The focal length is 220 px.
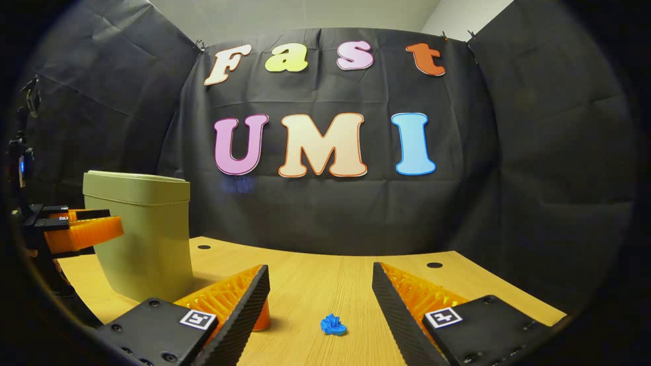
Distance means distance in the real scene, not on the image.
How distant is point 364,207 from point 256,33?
61.64 inches

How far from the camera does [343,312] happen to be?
0.365 metres

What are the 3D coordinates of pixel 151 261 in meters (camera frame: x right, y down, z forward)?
(-0.292, 0.149, 0.253)

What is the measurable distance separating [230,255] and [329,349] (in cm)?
57.1

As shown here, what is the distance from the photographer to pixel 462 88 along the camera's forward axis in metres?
0.819

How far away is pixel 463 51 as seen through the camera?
2.791 feet

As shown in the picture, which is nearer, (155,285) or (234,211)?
(155,285)

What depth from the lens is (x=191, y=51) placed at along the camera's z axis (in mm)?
1045

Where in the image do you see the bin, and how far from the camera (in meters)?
[144, 232], 0.250 meters

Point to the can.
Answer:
(263, 320)

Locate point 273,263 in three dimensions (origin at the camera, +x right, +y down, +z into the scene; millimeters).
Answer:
(-167, 298, 652)

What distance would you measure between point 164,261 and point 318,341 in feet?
1.020

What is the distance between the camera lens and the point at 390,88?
86.2cm

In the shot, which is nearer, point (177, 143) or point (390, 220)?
point (390, 220)

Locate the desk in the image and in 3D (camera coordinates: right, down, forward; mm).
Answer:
(309, 279), at (-42, 298, 544)

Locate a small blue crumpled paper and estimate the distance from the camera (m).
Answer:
[334, 325], 0.298 m

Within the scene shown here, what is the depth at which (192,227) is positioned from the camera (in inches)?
35.42

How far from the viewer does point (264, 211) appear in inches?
33.50

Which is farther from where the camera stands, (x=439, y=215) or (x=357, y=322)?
(x=439, y=215)

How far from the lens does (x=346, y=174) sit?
2.646ft

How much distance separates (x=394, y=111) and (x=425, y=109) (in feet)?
0.486
